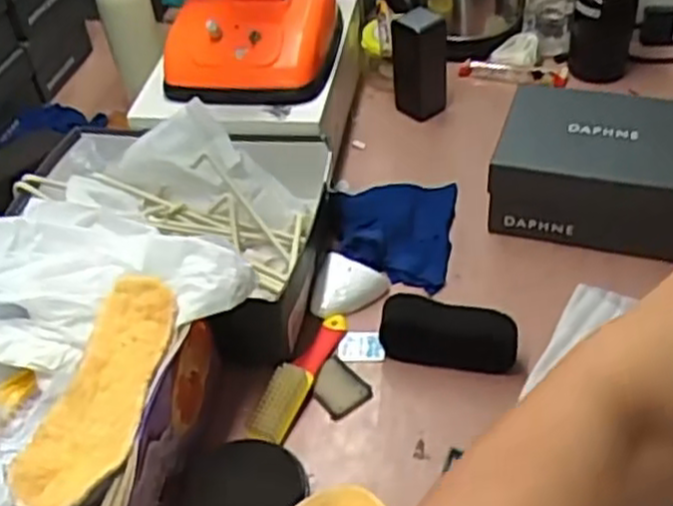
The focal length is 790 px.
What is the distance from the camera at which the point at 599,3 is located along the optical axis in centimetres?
102.6

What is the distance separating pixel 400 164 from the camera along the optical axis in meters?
1.041

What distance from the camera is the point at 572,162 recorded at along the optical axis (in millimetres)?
808

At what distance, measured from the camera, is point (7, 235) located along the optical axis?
2.057 ft

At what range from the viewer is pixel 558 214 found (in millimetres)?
825

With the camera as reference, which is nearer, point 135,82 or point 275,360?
point 275,360

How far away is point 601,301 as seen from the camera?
0.562 metres

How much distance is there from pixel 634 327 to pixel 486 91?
0.793 meters

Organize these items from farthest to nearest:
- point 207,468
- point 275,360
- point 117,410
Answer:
point 275,360 → point 207,468 → point 117,410

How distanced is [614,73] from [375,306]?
553 millimetres

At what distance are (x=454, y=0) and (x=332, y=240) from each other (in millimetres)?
435

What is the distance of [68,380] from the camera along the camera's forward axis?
587 mm

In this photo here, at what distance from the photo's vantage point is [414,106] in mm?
1086

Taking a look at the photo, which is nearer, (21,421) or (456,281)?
(21,421)

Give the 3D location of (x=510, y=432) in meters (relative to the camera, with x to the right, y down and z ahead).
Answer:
(0.075, 0.078, 0.336)

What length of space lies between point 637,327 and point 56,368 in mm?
435

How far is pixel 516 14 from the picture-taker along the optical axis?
1162mm

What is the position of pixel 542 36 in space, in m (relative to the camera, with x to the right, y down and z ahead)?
(0.296, -0.309, 1.139)

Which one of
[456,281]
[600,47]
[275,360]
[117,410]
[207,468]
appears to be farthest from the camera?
[600,47]

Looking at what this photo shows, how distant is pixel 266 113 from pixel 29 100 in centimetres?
38.1

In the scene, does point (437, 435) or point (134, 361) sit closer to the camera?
point (134, 361)

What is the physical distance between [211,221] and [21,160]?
252 mm

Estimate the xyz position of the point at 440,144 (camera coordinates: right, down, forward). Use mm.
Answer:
(139, -145, 1059)
